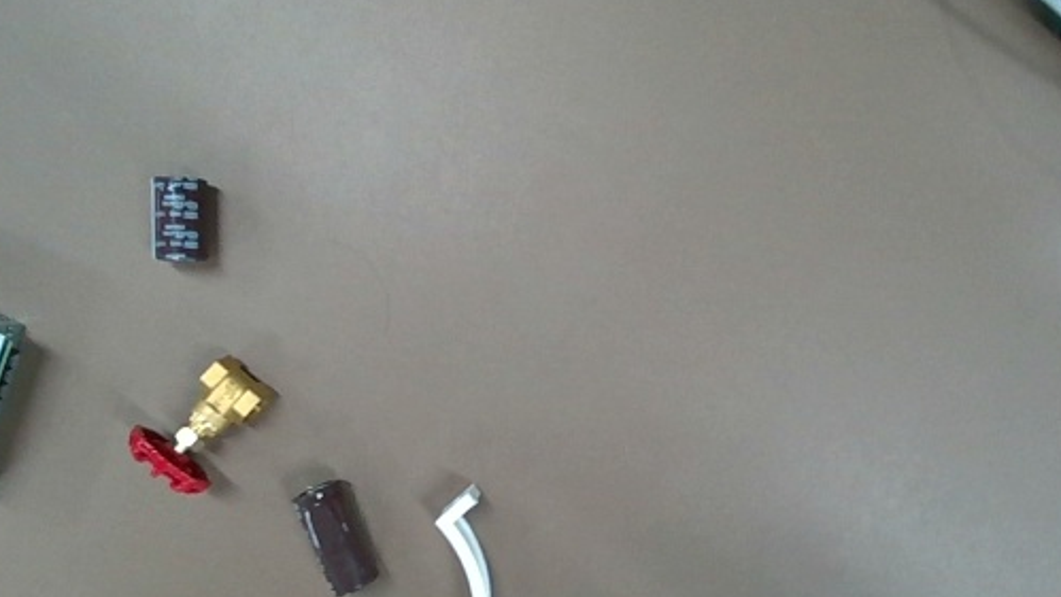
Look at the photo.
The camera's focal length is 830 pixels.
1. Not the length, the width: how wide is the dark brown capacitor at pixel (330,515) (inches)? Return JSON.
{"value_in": 1.2}
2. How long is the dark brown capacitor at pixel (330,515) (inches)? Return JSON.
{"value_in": 2.5}
